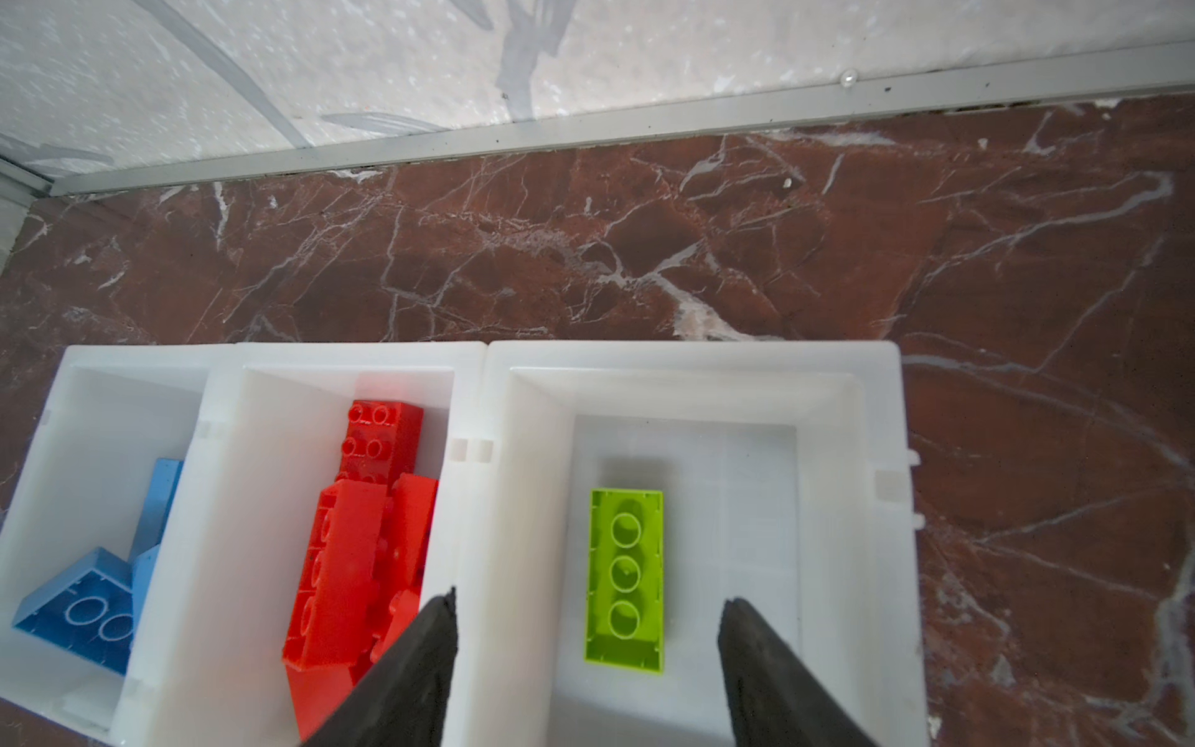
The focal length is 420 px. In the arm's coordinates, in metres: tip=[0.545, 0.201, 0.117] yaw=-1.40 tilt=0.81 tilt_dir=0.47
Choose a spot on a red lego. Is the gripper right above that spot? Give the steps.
Red lego: pixel (330, 636)
Spot straight below the gripper: (639, 571)
Gap right in the picture ≈ -0.113 m
Gap up in the picture ≈ -0.021 m
Picture right, in the arm's axes = (cos(yaw), sin(yaw)) = (cos(-1.40), sin(-1.40)) = (0.170, -0.985)
Picture up, in the arm's axes = (-sin(yaw), cos(yaw)) = (0.985, 0.170)
Move = gap right × picture right + gap up × picture up = -0.113 × (0.170, -0.985) + (-0.021) × (0.985, 0.170) = (-0.040, 0.108) m
Target = tip + move = (0.545, 0.201) + (-0.040, 0.108) = (0.505, 0.309) m
Distance to move = √((-0.040)² + 0.108²) = 0.115 m
Lined up (within 0.02 m)? 0.115 ≥ 0.02, so no
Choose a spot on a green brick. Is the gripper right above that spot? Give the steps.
Green brick: pixel (624, 602)
Spot straight below the gripper: (639, 571)
Gap right in the picture ≈ -0.006 m
Gap up in the picture ≈ -0.011 m
Picture right, in the arm's axes = (cos(yaw), sin(yaw)) = (cos(-1.40), sin(-1.40)) = (0.170, -0.985)
Picture up, in the arm's axes = (-sin(yaw), cos(yaw)) = (0.985, 0.170)
Move = gap right × picture right + gap up × picture up = -0.006 × (0.170, -0.985) + (-0.011) × (0.985, 0.170) = (-0.012, 0.004) m
Target = tip + move = (0.545, 0.201) + (-0.012, 0.004) = (0.533, 0.205) m
Distance to move = √((-0.012)² + 0.004²) = 0.013 m
Lined up (within 0.02 m)? 0.013 < 0.02, so yes
